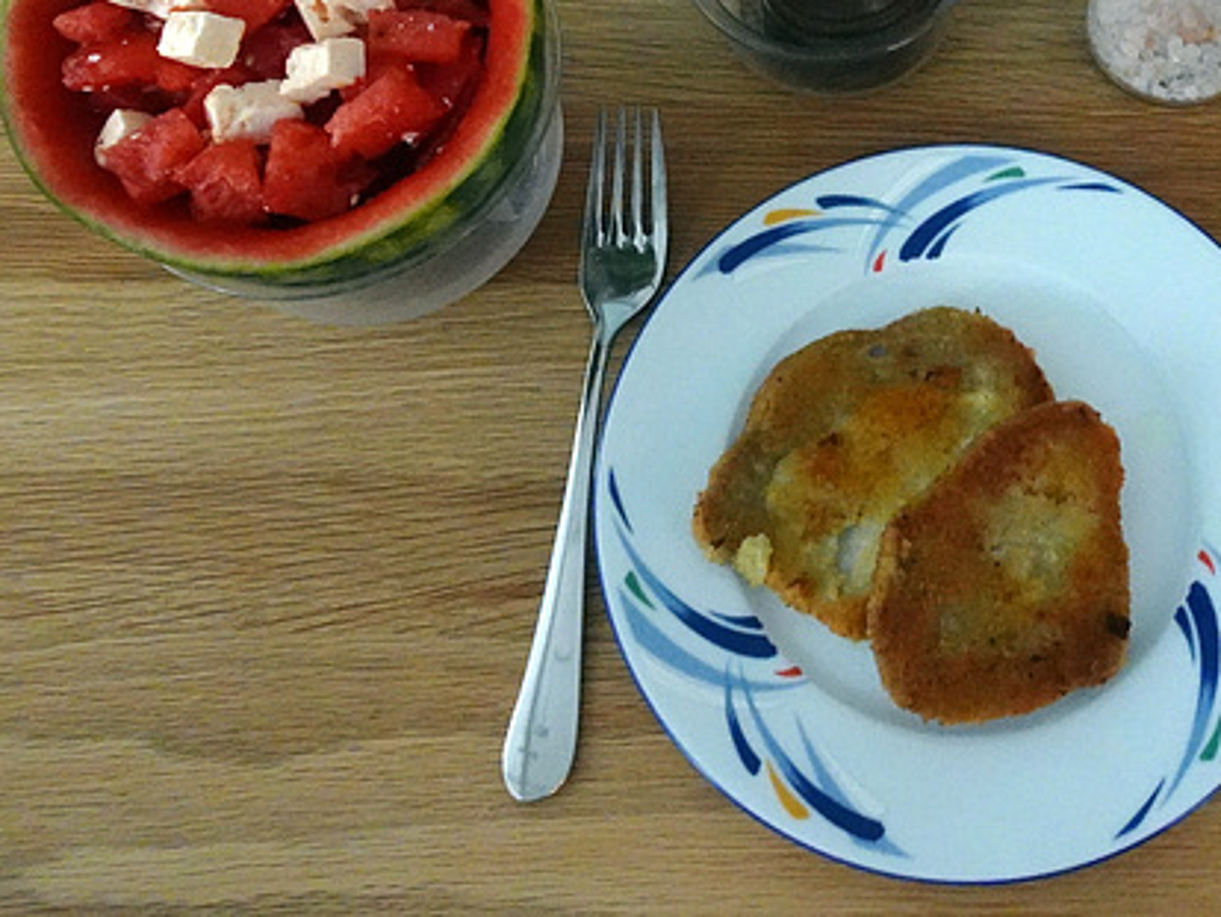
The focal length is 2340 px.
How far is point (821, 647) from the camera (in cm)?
62.8
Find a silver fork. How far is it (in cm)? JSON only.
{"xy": [611, 308], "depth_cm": 66.7}
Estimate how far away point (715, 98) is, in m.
0.703
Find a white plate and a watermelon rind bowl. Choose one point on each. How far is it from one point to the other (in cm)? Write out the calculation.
White plate: pixel (1175, 514), depth: about 63.6 cm
Watermelon rind bowl: pixel (408, 213), depth: about 59.1 cm
Difference in the image plane: about 21.7 cm
Depth difference = 63.6 - 59.1 = 4.5 cm
Straight-line distance = sqrt(difference in the image plane^2 + depth difference^2) = sqrt(21.7^2 + 4.5^2) = 22.2 cm
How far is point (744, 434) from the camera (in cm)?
63.7
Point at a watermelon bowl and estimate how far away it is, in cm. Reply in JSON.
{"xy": [296, 54], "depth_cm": 60.9}
